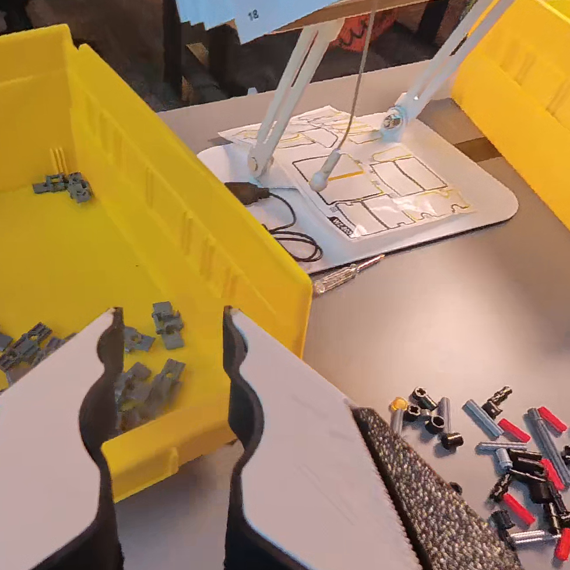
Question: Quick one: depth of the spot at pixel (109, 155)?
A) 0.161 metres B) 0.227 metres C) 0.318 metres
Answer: C

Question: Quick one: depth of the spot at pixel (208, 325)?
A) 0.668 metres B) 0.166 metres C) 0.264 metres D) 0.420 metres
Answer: C

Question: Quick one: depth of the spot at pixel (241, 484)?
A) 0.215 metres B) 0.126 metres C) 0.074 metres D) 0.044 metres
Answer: C

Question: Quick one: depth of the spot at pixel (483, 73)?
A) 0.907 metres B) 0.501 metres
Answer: B

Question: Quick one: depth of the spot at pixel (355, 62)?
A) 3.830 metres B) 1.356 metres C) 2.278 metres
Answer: C

